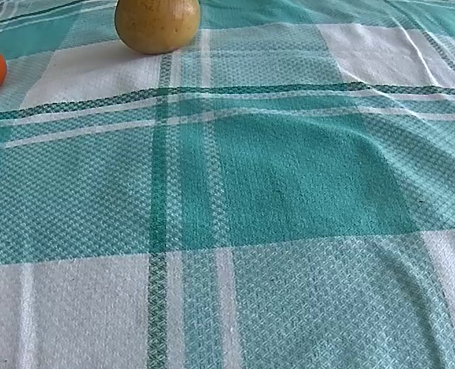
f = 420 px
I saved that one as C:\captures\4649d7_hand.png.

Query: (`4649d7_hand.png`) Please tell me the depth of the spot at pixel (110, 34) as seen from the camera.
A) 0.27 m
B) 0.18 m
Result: A)
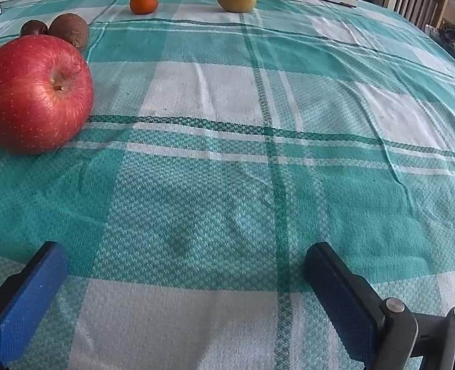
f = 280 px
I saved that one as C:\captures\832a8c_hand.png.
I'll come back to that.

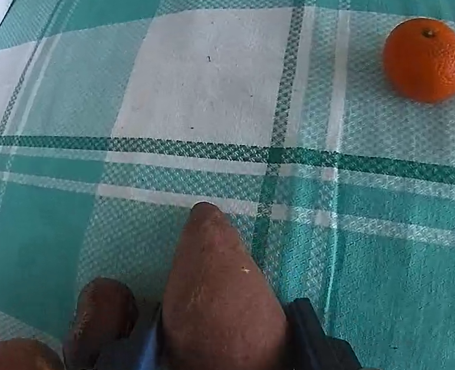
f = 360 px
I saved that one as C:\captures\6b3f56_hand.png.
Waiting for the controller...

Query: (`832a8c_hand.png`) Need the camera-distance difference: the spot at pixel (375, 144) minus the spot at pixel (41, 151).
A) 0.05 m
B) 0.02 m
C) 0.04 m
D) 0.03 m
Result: A)
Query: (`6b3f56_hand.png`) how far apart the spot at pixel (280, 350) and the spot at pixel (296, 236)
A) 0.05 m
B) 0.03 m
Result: A)
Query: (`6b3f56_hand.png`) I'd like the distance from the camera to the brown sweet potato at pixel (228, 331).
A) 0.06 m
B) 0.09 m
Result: B)
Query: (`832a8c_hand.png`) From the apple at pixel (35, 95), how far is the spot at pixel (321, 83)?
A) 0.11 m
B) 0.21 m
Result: B)
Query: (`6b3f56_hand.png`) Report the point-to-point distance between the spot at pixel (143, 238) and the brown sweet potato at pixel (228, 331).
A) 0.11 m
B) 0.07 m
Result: B)
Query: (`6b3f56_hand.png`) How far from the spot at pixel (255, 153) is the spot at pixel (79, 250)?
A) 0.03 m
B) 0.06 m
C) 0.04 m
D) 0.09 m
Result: D)
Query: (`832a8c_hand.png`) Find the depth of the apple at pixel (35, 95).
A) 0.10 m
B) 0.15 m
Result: A)
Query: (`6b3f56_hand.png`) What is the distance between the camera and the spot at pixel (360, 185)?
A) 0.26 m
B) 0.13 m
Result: B)
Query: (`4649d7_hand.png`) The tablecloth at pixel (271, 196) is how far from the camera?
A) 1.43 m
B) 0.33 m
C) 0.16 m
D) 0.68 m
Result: C)
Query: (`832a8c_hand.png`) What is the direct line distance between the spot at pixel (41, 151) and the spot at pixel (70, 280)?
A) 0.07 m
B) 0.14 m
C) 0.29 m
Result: A)
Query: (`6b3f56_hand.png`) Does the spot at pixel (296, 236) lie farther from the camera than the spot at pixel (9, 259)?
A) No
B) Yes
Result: A)
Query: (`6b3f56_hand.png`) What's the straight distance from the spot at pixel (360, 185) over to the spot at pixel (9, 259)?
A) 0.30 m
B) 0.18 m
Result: B)
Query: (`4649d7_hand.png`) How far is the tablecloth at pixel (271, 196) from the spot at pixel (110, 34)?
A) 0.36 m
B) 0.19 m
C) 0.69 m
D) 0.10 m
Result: B)
